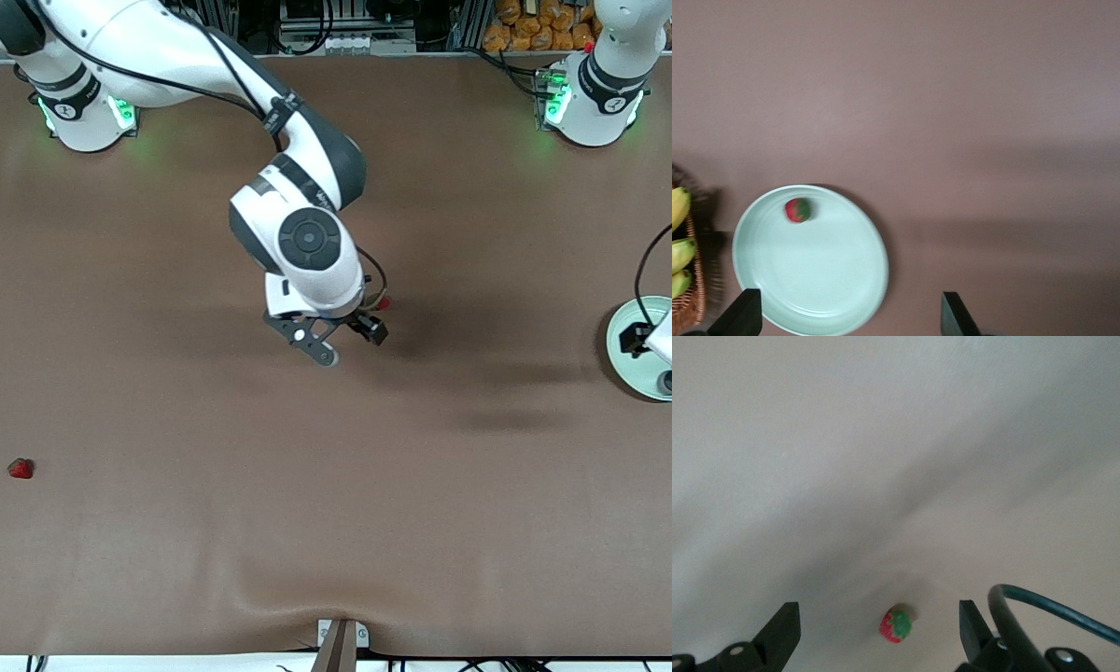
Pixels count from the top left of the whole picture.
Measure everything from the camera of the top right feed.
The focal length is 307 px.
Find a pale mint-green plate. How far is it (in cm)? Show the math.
Location: (822, 276)
Opposite edges: (759, 196), (862, 325)
Span in the image = sqrt((862 - 759)^2 + (325 - 196)^2) = 165 px
Actual span: about 19.9 cm
Distance from the camera = focal length * actual span / span in the image = 307 * 19.9 / 165 = 37.0 cm
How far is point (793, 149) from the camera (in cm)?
37.6
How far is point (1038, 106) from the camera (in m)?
0.314
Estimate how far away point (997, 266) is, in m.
0.354
